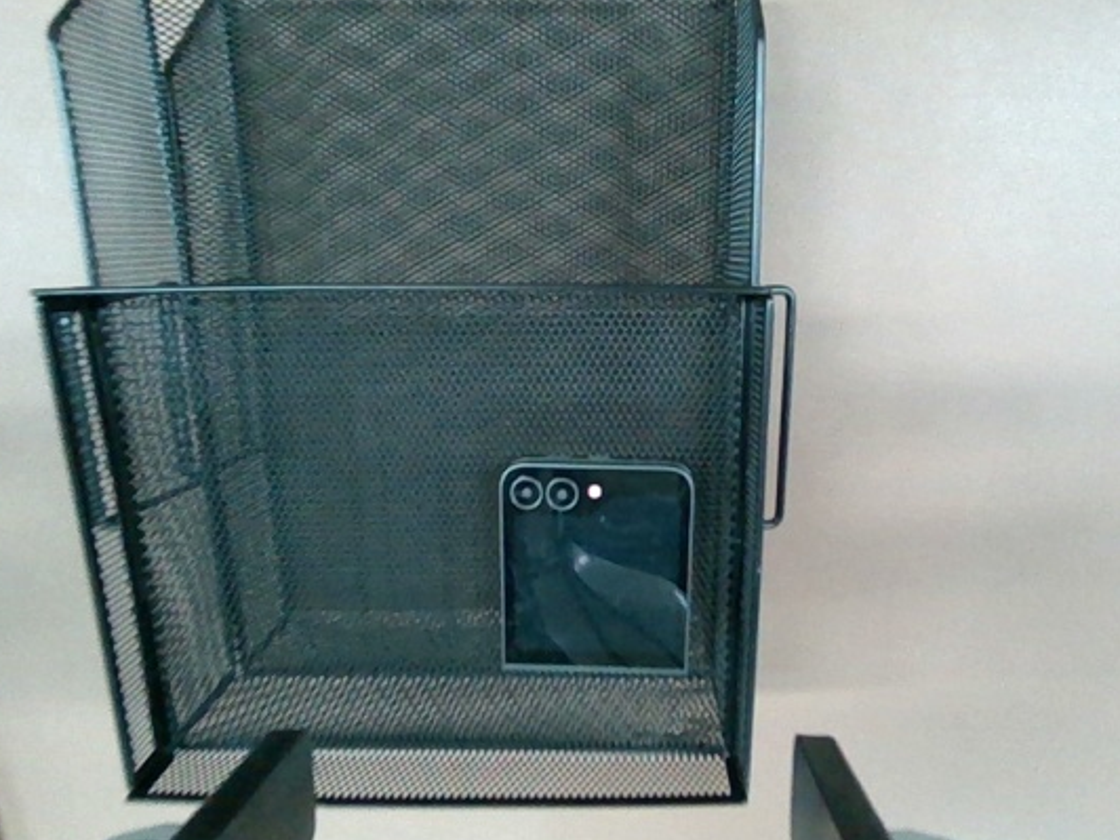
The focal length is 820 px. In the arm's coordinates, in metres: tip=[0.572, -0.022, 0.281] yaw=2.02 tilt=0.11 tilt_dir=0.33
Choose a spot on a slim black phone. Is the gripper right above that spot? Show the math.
Slim black phone: at (596, 533)
Going straight down, the gripper lands at: (585, 534)
Offset right in the picture ≈ 0.004 m
Offset up in the picture ≈ 0.001 m
Picture right, in the arm's axes = (cos(yaw), sin(yaw)) = (cos(2.02), sin(2.02)) = (-0.434, 0.901)
Picture up, in the arm's axes = (-sin(yaw), cos(yaw)) = (-0.901, -0.434)
Move = offset right × picture right + offset up × picture up = 0.004 × (-0.434, 0.901) + 0.001 × (-0.901, -0.434) = (-0.003, 0.003) m
Target = tip + move = (0.572, -0.022) + (-0.003, 0.003) = (0.569, -0.019) m
Length of the move = √((-0.003)² + 0.003²) = 0.004 m
Lined up (within 0.02 m)? 0.004 < 0.02, so yes
